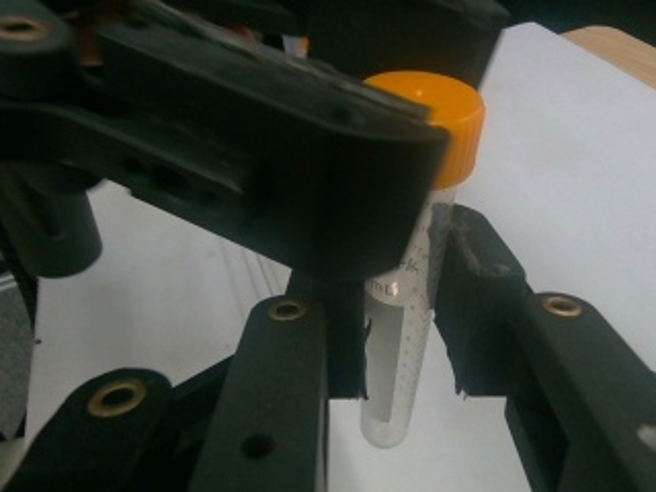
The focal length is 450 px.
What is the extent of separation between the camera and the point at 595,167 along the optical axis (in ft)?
0.997

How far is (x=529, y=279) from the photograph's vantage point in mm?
249

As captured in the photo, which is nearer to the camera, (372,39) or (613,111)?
(372,39)

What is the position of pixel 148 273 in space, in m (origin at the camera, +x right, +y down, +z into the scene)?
(-0.110, 0.017, 0.286)

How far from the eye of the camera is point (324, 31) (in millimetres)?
100

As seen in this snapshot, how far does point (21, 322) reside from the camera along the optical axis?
1.116 meters

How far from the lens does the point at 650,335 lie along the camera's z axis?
21.6 cm

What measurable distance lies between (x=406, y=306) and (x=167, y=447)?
0.049 metres

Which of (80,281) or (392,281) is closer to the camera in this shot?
(392,281)

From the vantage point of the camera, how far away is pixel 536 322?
0.067 m

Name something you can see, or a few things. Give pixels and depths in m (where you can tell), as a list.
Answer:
- clear centrifuge tube [402,339]
- orange screw cap [441,111]: 0.065 m

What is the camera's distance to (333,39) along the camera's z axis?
3.96 inches

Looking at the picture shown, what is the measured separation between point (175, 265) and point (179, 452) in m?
0.238

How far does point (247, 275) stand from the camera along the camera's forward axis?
276mm

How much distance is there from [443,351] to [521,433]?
0.159 metres

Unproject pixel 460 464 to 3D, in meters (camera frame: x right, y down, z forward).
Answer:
(0.058, 0.096, 0.190)

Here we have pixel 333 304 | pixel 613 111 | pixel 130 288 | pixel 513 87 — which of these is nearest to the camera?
pixel 333 304

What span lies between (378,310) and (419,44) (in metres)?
0.057
